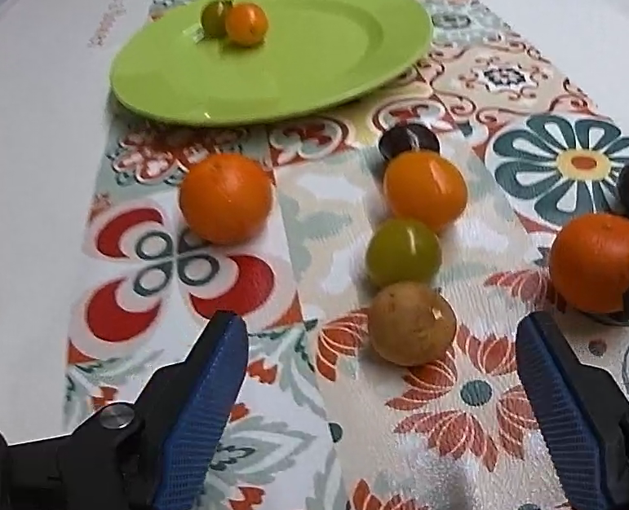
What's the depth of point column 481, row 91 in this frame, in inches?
It's 10.5 inches away.
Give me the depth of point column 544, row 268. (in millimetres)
183 millimetres or so.
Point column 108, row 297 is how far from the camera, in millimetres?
I'd say 201 millimetres.
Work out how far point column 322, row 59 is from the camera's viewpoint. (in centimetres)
30.0 centimetres from the camera.
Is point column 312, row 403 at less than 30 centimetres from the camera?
Yes.
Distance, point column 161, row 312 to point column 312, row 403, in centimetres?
roughly 7.2 centimetres
